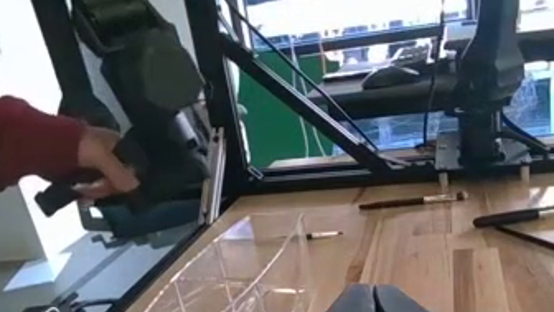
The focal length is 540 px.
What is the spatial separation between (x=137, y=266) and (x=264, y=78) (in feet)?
1.02

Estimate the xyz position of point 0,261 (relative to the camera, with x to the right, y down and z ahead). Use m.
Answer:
(-1.602, 0.622, 3.216)

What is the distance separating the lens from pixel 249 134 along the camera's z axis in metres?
0.95

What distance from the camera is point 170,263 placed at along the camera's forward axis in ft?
2.09

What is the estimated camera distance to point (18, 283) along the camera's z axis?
116.48 inches

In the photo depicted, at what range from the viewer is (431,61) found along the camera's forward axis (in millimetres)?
1274

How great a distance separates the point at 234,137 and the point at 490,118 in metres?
0.37

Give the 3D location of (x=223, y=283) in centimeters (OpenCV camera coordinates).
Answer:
(-5.5, 13.2, 55.4)

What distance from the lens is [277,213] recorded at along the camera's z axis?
0.72 meters

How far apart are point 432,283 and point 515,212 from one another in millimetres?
164

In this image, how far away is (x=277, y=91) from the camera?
2.553ft

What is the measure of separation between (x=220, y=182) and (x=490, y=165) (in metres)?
0.38

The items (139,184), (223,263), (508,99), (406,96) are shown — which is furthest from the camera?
(406,96)

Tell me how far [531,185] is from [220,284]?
408 millimetres

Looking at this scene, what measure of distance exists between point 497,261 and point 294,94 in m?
0.39

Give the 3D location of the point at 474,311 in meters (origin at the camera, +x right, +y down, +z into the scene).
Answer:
(0.161, 0.126, 0.414)

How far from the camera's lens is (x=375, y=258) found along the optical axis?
1.779 feet

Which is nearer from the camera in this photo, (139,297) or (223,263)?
(139,297)

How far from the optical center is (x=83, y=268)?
300.7cm

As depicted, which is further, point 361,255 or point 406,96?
point 406,96

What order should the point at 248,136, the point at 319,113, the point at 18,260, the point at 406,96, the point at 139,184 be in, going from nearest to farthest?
the point at 139,184
the point at 319,113
the point at 248,136
the point at 406,96
the point at 18,260

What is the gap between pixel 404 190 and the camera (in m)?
0.72

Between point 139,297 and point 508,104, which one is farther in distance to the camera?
point 508,104
